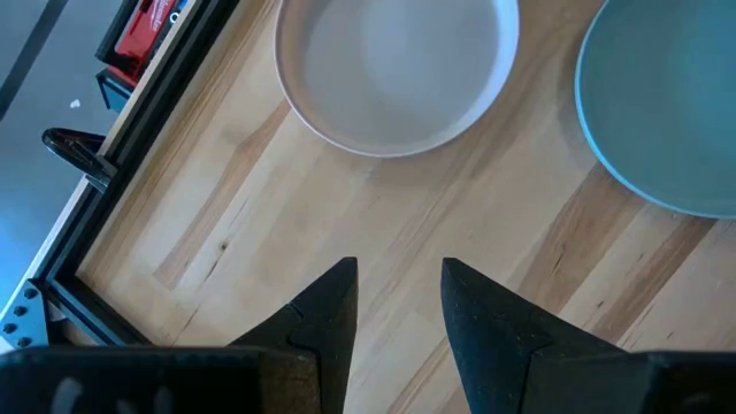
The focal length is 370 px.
how far ahead along the gripper direction is the beige plate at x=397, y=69
In inches, please. Leave out the unit. 8.8
Need the vertical delta between the gripper's pointing axis and the beige plate in gripper coordinates. In inches, please. Leave out the unit. Count up as positive. +2.3
